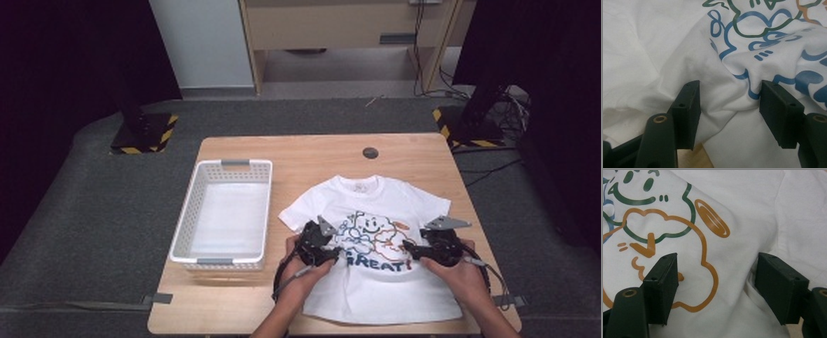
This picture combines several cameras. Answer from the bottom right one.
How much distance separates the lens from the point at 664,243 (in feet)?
0.367

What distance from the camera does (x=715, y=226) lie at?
0.121 meters

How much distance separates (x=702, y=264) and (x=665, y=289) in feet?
0.123

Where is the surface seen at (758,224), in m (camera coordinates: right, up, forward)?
(0.035, 0.025, 0.129)

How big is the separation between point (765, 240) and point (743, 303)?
51mm

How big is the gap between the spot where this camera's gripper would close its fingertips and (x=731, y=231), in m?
0.027

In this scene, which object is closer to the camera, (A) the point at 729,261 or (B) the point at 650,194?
(A) the point at 729,261

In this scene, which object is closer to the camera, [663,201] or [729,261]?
[729,261]

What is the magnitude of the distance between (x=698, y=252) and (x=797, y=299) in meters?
0.065

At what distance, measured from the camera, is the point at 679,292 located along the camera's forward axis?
93 mm

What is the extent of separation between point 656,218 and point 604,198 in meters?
0.070

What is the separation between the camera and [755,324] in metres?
0.087

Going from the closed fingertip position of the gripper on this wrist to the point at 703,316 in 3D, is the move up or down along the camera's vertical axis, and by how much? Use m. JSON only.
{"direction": "down", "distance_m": 0.029}

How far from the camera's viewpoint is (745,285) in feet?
0.322

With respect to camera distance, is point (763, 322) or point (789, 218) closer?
point (763, 322)

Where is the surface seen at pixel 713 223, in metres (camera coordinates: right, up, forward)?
(-0.002, 0.025, 0.123)

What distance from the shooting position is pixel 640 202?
0.140m

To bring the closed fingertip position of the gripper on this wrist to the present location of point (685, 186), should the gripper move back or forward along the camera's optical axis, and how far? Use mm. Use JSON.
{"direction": "forward", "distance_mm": 37}

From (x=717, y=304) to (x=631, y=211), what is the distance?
11.3 cm

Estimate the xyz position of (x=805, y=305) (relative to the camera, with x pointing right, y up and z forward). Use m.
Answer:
(0.039, -0.022, 0.068)

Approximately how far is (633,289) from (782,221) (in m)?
0.128

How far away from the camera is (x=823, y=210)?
15.4cm

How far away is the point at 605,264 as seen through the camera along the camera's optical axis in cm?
9.8

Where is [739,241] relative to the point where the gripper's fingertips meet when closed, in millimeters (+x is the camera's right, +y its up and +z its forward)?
(17, 15, 0)

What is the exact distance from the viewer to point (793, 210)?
146 mm
